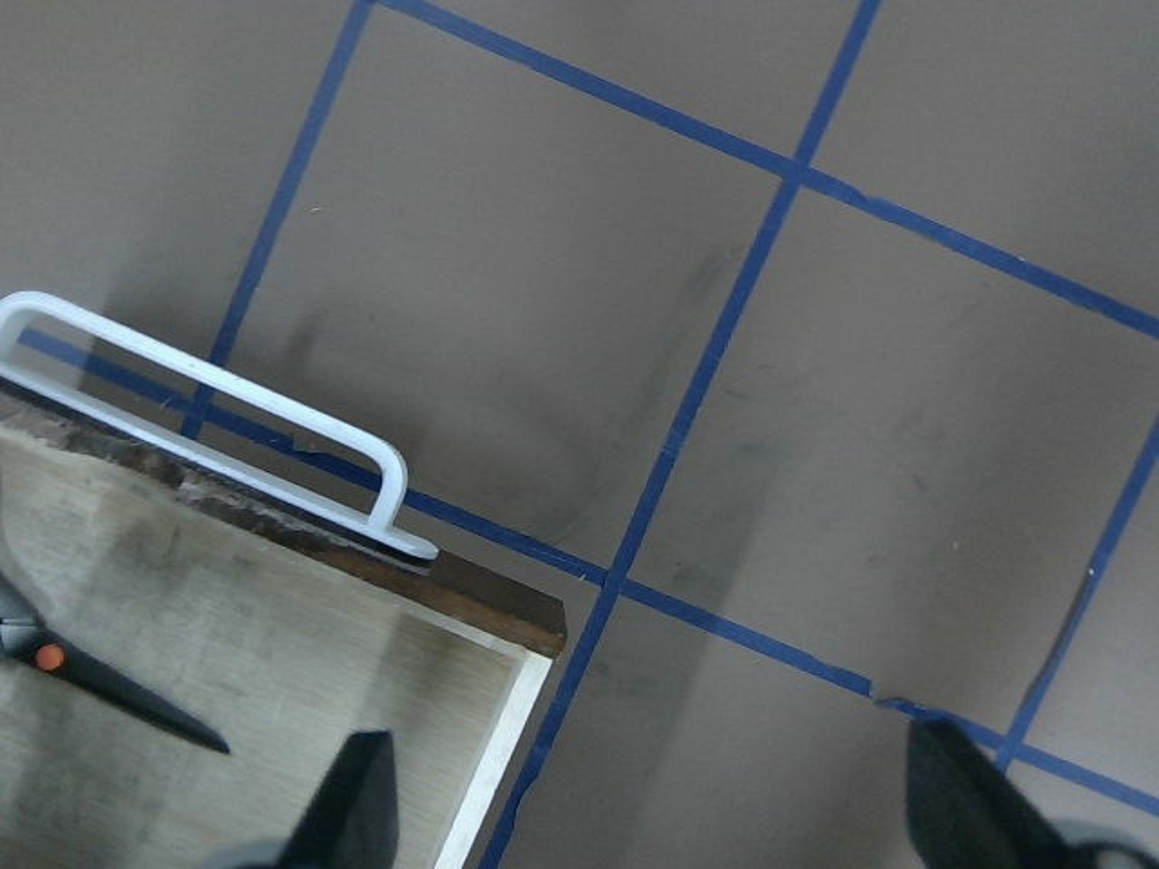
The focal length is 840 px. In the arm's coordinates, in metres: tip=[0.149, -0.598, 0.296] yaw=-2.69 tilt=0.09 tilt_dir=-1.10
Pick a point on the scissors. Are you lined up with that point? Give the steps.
Scissors: at (29, 643)
Spot straight below the gripper: (612, 536)
Gap right in the picture ~ -0.236 m
Gap up in the picture ~ -0.022 m
Picture right, in the arm's axes = (cos(yaw), sin(yaw)) = (cos(-2.69), sin(-2.69)) = (-0.900, -0.436)
Picture up, in the arm's axes = (-sin(yaw), cos(yaw)) = (0.436, -0.900)
Move = gap right * picture right + gap up * picture up = -0.236 * (-0.900, -0.436) + (-0.022) * (0.436, -0.900) = (0.203, 0.123) m
Target = tip + move = (0.149, -0.598) + (0.203, 0.123) = (0.352, -0.475) m
Distance to move = sqrt(0.203**2 + 0.123**2) = 0.237 m
Lined up (within 0.02 m)? 0.237 >= 0.02, so no
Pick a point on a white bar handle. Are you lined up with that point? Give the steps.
White bar handle: at (26, 306)
Spot straight below the gripper: (612, 536)
Gap right in the picture ~ -0.216 m
Gap up in the picture ~ 0.108 m
Picture right, in the arm's axes = (cos(yaw), sin(yaw)) = (cos(-2.69), sin(-2.69)) = (-0.900, -0.436)
Picture up, in the arm's axes = (-sin(yaw), cos(yaw)) = (0.436, -0.900)
Move = gap right * picture right + gap up * picture up = -0.216 * (-0.900, -0.436) + 0.108 * (0.436, -0.900) = (0.241, -0.003) m
Target = tip + move = (0.149, -0.598) + (0.241, -0.003) = (0.390, -0.601) m
Distance to move = sqrt(0.241**2 + (-0.003)**2) = 0.241 m
Lined up (within 0.02 m)? 0.241 >= 0.02, so no
